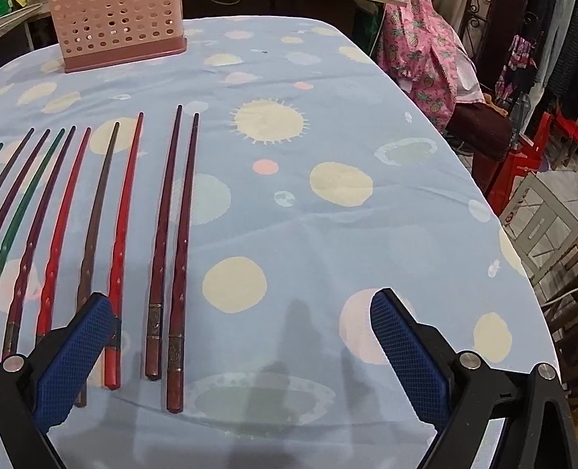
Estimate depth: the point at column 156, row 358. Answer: 14.2 cm
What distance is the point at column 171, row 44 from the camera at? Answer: 35.5 cm
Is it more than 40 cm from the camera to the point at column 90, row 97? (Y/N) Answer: N
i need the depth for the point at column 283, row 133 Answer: 26.3 cm
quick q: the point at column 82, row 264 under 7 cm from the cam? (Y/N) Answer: N
